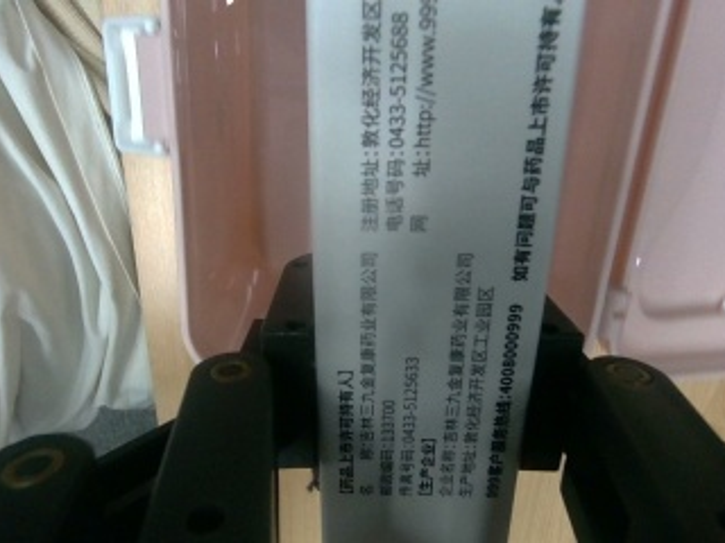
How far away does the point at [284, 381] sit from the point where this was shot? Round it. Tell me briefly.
Estimated at 0.08 meters.
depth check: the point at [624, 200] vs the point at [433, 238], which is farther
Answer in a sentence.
I'd go with the point at [624, 200].
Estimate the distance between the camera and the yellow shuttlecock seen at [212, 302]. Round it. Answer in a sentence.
I can't answer that: there isn't a yellow shuttlecock in the photo.
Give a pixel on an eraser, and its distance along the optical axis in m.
I don't see the eraser anywhere in the frame.
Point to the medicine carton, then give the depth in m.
[438, 272], 0.07 meters
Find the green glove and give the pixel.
I can't see the green glove here.
